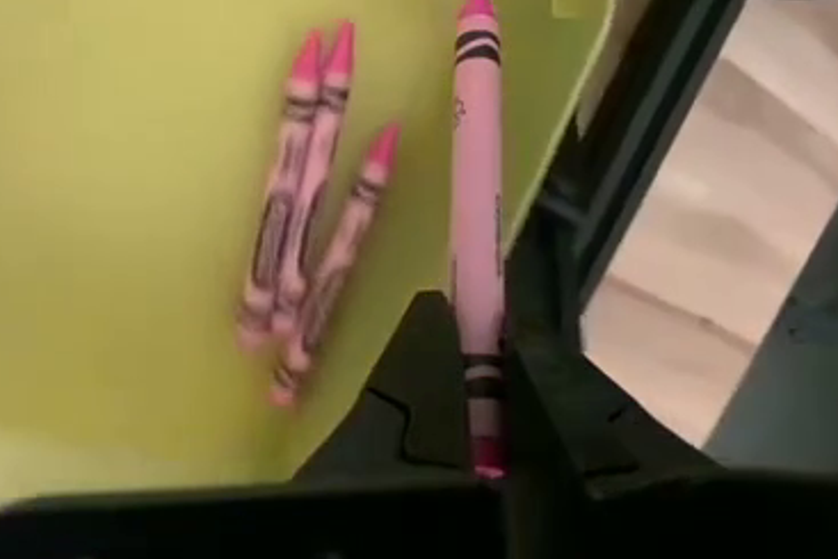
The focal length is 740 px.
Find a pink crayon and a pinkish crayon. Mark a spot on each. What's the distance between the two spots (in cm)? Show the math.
Pink crayon: at (343, 53), depth ≈ 19.9 cm
Pinkish crayon: at (261, 279), depth ≈ 20.7 cm
Difference in the image plane ≈ 6.6 cm
Depth difference = 20.7 - 19.9 = 0.8 cm
Total distance = sqrt(difference in the image plane^2 + depth difference^2) = sqrt(6.6^2 + 0.8^2) = 6.6 cm
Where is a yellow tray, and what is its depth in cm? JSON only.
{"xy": [3, 363], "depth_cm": 19.7}
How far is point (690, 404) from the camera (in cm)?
31.1
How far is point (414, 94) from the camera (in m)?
0.215
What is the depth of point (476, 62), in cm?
11.5
